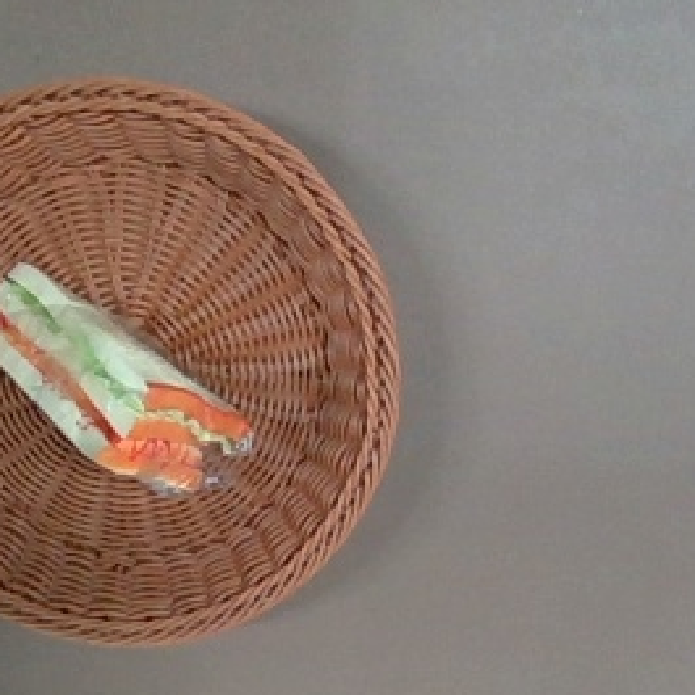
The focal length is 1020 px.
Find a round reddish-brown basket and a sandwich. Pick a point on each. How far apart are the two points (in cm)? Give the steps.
Round reddish-brown basket: at (253, 226), depth: about 53.5 cm
Sandwich: at (116, 381), depth: about 49.5 cm
Difference across the image: about 10.6 cm
Depth difference = 53.5 - 49.5 = 4.0 cm
Straight-line distance = sqrt(difference across the image^2 + depth difference^2) = sqrt(10.6^2 + 4.0^2) = 11.3 cm
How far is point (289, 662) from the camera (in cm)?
60.9
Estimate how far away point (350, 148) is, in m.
0.541
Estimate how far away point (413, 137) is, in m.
0.540
